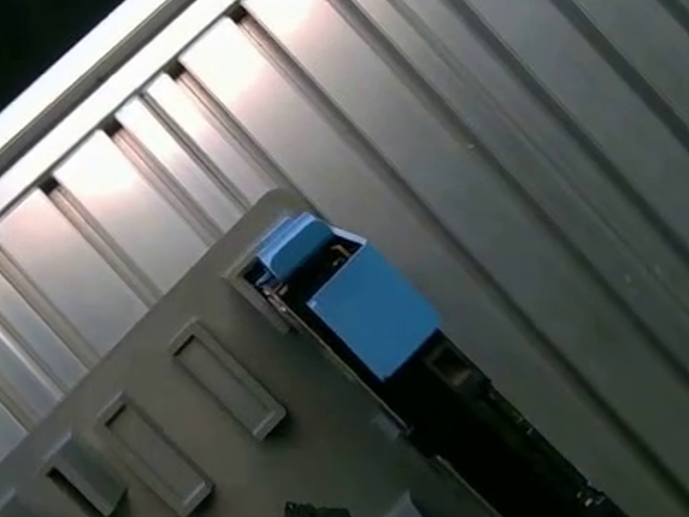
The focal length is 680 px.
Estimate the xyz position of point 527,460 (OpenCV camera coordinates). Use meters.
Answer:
(0.044, 0.049, 0.170)

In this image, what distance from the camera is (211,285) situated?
0.995 ft

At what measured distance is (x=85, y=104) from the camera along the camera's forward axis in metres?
0.30

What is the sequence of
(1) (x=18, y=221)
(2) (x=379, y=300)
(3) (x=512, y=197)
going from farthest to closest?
1. (3) (x=512, y=197)
2. (1) (x=18, y=221)
3. (2) (x=379, y=300)

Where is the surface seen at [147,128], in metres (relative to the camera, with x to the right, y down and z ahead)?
(-0.091, -0.060, 0.307)

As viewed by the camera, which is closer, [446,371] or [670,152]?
[446,371]

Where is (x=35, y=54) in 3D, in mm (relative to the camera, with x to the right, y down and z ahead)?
(-489, -324, 1027)

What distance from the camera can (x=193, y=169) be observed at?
1.016 feet

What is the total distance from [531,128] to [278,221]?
0.419ft

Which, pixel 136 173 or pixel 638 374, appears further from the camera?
pixel 638 374

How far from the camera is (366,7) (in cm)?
32.0

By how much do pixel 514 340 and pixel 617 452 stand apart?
0.239 ft

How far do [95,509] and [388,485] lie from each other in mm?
129

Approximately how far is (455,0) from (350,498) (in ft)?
0.78

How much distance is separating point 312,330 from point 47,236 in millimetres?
189

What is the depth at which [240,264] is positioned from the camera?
0.962 feet

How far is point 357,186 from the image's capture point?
1.047ft

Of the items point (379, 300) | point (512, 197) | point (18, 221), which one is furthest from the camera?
point (512, 197)

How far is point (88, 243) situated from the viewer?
303 millimetres

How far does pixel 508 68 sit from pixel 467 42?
23 mm

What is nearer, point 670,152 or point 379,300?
point 379,300

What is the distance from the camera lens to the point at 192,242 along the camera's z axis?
308mm

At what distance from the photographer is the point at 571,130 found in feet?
1.09
